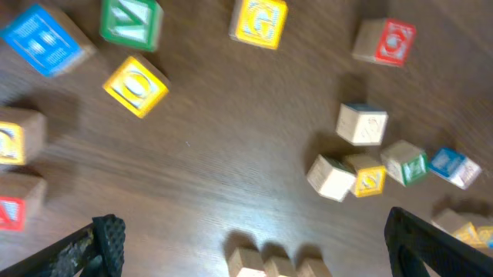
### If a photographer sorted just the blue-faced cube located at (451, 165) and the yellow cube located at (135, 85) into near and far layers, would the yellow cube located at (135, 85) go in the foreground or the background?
the foreground

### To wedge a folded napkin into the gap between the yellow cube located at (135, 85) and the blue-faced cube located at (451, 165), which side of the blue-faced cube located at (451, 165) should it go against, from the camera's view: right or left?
left

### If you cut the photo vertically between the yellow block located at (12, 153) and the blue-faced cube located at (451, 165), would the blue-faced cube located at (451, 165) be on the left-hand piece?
no

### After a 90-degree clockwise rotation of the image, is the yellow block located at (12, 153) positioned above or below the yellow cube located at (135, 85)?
above

